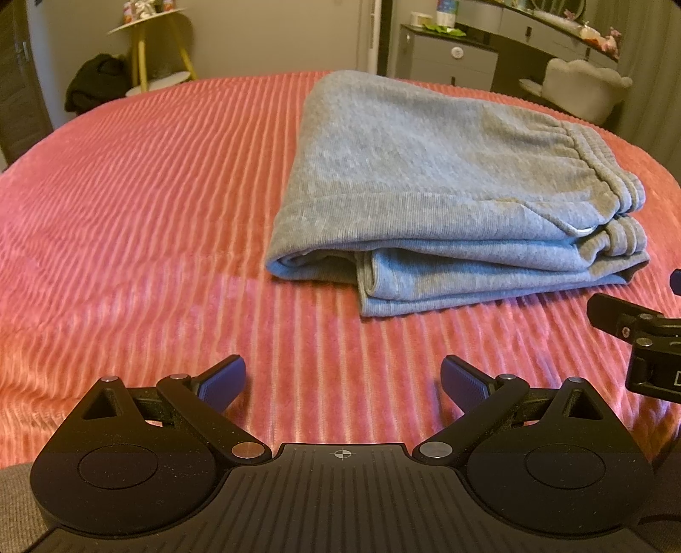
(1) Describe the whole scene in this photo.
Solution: A folded grey garment lies on a pinkish-red ribbed cover, with a black two-fingered gripper in the foreground. Behind it are a small round table with yellow legs, a dark item on the floor, and a grey desk or vanity with a pale scalloped chair. Part of another black device shows at the right edge.
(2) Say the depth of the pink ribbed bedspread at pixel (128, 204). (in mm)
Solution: 248 mm.
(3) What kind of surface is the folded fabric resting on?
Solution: It is resting on a soft, ribbed, pinkish-red cover that looks like a bedspread.
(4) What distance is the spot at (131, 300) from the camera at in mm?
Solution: 182 mm.
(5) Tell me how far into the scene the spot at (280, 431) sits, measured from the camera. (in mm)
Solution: 139 mm.
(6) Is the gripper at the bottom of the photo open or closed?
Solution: The gripper is open, with a wide gap between its two fingers.
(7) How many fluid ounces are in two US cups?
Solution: Two US cups contain 16 US fluid ounces.
